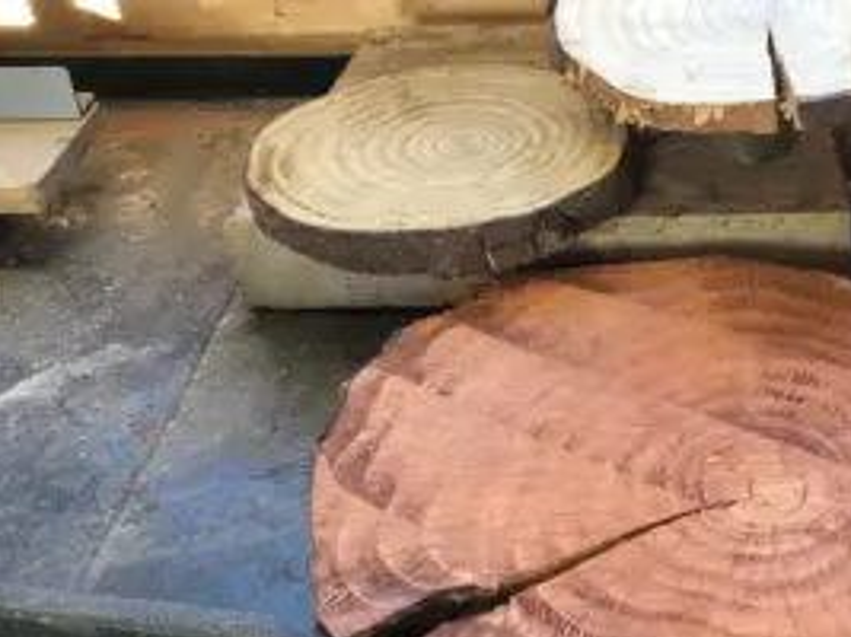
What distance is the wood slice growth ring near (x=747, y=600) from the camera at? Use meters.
1.37

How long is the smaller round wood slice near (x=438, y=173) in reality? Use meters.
0.29

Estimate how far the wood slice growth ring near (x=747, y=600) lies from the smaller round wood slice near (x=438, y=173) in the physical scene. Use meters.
0.49

